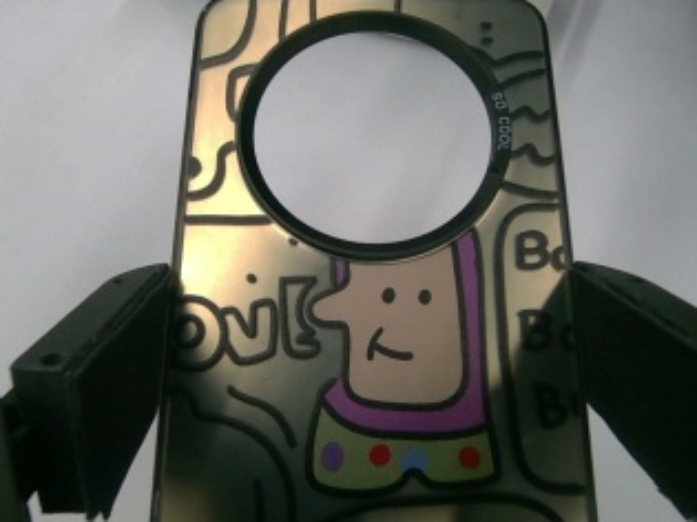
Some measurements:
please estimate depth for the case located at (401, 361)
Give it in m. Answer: 0.085 meters.
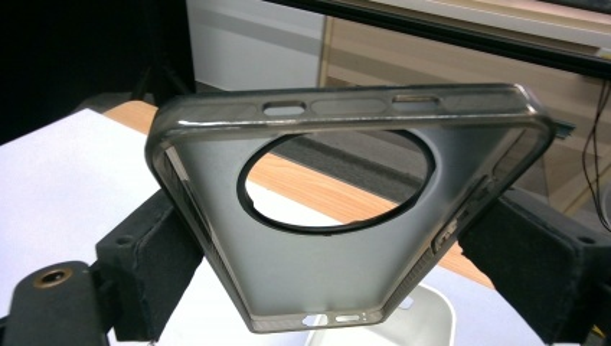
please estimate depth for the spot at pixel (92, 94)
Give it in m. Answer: 1.284 meters.
